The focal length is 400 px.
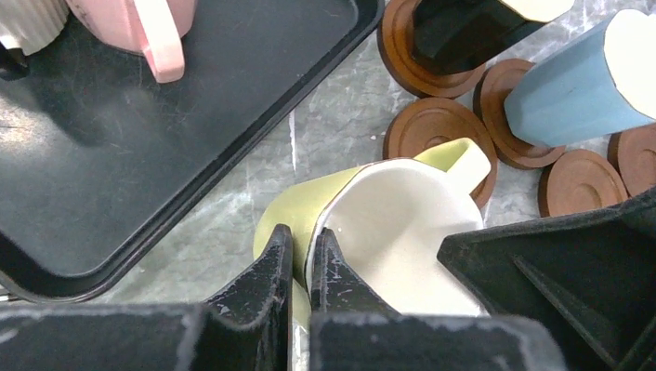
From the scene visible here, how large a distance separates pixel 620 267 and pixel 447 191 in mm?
63

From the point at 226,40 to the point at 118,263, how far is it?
0.592 feet

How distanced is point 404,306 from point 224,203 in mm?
159

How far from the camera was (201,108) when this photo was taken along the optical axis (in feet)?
0.97

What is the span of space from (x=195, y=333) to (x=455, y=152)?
174 mm

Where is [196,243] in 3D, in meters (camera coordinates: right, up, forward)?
(-0.092, -0.040, 0.279)

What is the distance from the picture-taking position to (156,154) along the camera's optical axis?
279 mm

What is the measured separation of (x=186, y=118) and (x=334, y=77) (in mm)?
125

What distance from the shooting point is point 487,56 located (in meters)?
0.31

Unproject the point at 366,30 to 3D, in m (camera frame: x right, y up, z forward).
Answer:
(0.031, 0.126, 0.326)

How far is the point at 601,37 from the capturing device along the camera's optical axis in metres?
0.28

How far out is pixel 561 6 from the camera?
0.859ft

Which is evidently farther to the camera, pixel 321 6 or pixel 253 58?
pixel 321 6

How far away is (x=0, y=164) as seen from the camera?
0.25 metres

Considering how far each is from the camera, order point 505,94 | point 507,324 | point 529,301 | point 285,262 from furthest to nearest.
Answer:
point 505,94
point 529,301
point 285,262
point 507,324

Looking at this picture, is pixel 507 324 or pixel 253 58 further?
pixel 253 58

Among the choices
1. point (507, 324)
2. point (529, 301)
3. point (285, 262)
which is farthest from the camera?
point (529, 301)

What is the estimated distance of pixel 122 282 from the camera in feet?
0.85

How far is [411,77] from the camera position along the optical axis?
348 mm

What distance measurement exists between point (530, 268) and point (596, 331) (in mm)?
27

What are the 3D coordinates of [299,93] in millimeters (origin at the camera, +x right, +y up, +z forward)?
(-21, 68, 299)

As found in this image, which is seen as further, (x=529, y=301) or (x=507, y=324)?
(x=529, y=301)

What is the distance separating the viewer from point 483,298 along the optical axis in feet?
0.52
